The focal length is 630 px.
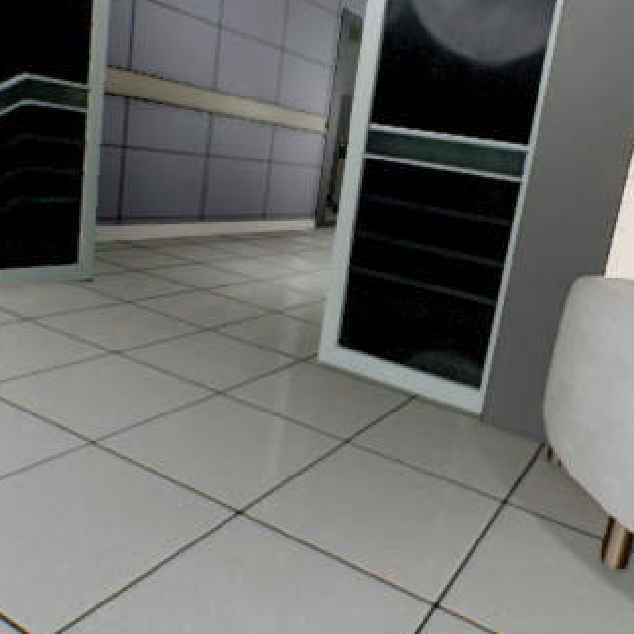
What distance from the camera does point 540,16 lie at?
1.96 m

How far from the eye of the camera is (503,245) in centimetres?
215

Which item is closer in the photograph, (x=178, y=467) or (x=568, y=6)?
(x=178, y=467)

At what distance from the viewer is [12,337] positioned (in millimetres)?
2468

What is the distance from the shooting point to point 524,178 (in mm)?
2045

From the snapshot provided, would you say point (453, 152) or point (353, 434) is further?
point (453, 152)

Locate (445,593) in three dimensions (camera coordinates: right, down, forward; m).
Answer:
(0.27, 0.57, 1.32)

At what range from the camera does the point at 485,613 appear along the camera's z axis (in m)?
1.27

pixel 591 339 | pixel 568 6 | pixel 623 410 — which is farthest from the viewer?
pixel 568 6

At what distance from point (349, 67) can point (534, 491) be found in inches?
318

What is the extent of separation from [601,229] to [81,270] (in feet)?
8.31

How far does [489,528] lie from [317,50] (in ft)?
17.5

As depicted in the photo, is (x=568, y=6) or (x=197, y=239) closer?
(x=568, y=6)

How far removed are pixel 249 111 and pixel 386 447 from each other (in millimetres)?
3998

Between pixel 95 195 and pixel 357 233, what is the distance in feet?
5.04

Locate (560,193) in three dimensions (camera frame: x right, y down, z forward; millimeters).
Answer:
(781, -395, 1919)

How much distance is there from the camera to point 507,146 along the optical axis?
2078 millimetres

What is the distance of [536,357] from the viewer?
6.72 ft

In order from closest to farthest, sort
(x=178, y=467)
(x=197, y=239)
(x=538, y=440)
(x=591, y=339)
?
(x=591, y=339), (x=178, y=467), (x=538, y=440), (x=197, y=239)

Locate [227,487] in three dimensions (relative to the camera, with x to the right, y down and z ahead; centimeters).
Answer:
(-21, 42, 163)

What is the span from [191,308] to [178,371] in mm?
847

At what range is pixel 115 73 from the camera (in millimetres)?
4109

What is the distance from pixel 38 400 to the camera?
1985mm
